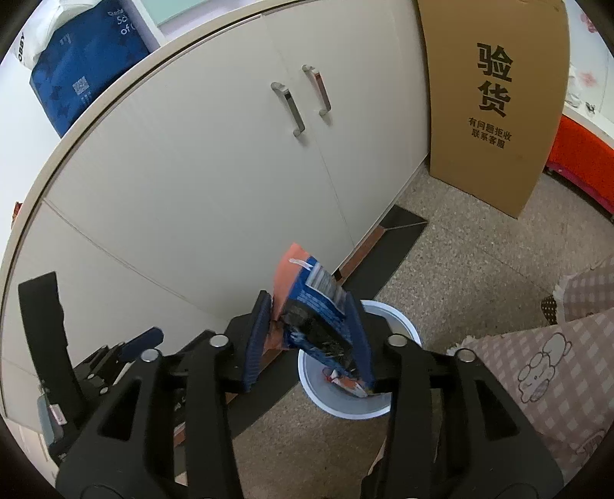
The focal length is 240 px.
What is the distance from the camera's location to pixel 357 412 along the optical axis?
351 millimetres

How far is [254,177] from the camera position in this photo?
1.187ft

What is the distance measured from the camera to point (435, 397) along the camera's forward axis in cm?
47.6

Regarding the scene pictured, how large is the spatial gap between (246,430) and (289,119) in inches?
34.76

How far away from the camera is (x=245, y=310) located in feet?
1.640

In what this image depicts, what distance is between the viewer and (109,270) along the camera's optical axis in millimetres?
243

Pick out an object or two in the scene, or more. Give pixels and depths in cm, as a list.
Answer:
- bin (401,326): 43.0 cm

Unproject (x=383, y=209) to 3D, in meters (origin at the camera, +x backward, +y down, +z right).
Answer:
(-0.763, -0.091, 0.248)

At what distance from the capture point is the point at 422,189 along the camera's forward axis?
2.826 ft

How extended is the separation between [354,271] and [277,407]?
1.713 feet

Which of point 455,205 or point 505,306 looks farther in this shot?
point 455,205

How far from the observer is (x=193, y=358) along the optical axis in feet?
0.212

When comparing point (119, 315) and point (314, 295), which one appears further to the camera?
point (119, 315)

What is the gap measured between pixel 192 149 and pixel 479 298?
0.810 metres

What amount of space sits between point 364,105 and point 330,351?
1.645 feet

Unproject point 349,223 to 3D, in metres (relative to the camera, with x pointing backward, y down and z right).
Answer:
(-0.644, -0.034, 0.112)

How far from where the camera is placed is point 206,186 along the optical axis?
310 millimetres
